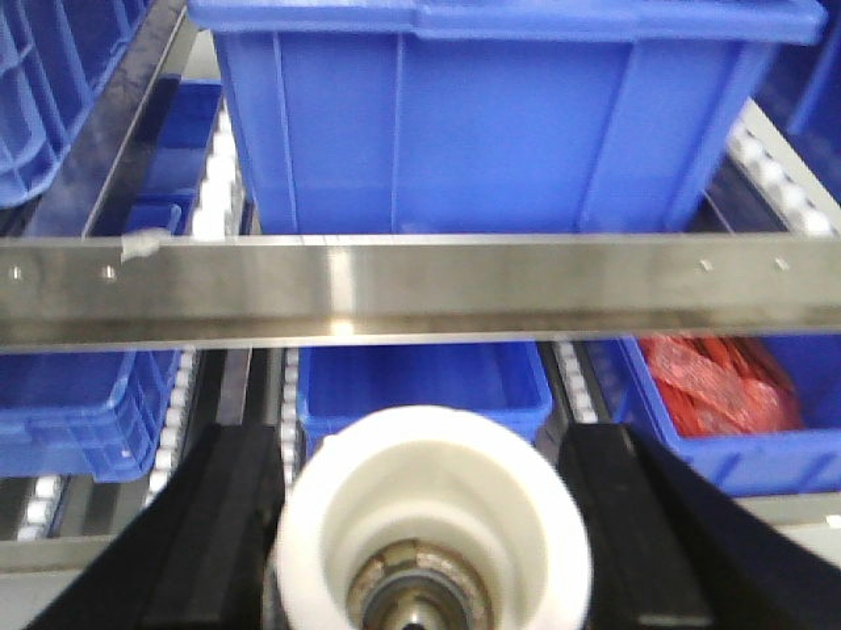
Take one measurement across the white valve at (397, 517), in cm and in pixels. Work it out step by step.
True size ≈ 4.3 cm
Edge pixels: (281, 517), (581, 517)
Size in the image = 581 - 281 = 300 px
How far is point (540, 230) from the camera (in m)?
0.48
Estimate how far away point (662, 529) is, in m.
0.09
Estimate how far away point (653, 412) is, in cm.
83.5
